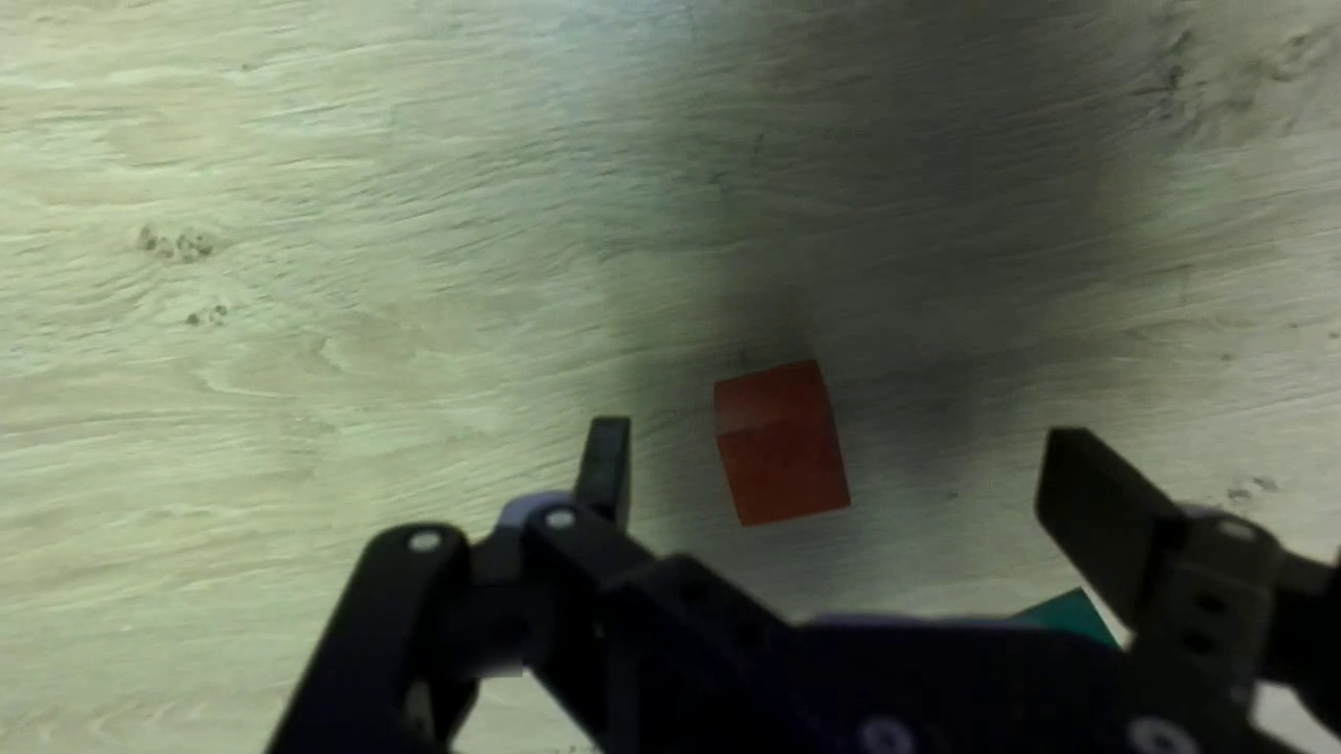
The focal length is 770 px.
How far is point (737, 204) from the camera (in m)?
0.262
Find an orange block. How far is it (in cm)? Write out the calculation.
Pixel: (779, 451)
Edge pixels: (763, 372), (793, 517)
Size in the image = sqrt((793 - 763)**2 + (517 - 372)**2) = 148 px
True size ~ 5.3 cm
Depth = focal length * true size / size in the image = 770 * 5.3 / 148 = 27.6 cm
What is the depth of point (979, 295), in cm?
27.4
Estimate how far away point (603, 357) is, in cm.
28.8
